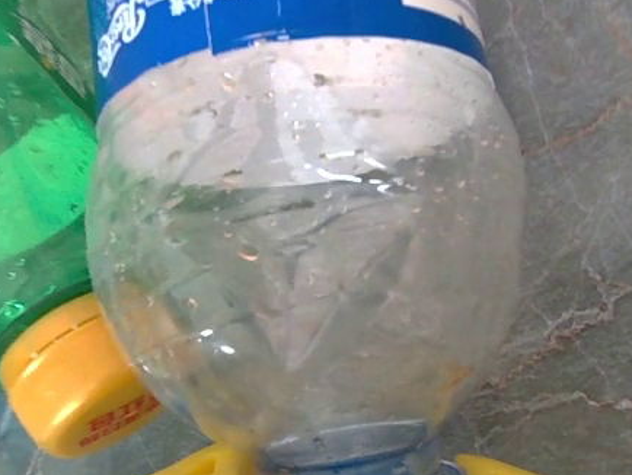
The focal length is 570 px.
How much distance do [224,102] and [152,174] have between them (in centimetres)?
1.3

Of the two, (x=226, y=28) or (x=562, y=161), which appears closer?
(x=226, y=28)

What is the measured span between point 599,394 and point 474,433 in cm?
2.4

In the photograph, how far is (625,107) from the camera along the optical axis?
0.334 feet

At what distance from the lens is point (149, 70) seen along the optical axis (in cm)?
7.0

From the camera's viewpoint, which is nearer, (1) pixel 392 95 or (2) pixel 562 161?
(1) pixel 392 95

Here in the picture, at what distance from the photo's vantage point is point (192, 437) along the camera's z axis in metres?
0.133

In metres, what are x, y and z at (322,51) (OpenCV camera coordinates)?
(0.001, -0.020, 0.063)

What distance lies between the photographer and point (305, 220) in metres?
0.061

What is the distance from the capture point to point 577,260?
10.2 cm

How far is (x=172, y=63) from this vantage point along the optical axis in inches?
2.67

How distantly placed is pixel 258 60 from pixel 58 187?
2.00 inches

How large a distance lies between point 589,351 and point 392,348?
56mm

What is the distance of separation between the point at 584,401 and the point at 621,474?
0.014 meters

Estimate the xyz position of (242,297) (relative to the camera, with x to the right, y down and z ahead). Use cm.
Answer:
(-0.8, 0.7, 6.3)

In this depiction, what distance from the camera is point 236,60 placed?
0.064m

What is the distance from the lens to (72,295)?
9.5cm

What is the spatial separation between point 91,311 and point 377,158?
0.057 meters

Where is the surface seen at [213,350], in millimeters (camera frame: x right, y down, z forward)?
(-12, 13, 65)

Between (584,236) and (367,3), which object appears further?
(584,236)

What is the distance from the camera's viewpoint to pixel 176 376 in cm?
6.9
